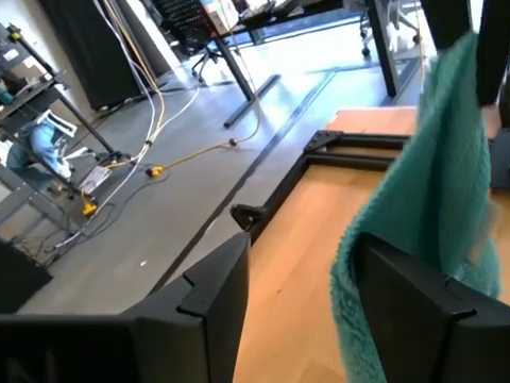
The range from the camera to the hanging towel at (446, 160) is 10.0 centimetres.
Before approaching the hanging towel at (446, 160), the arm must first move 4.2 centimetres to the right and 3.0 centimetres up.
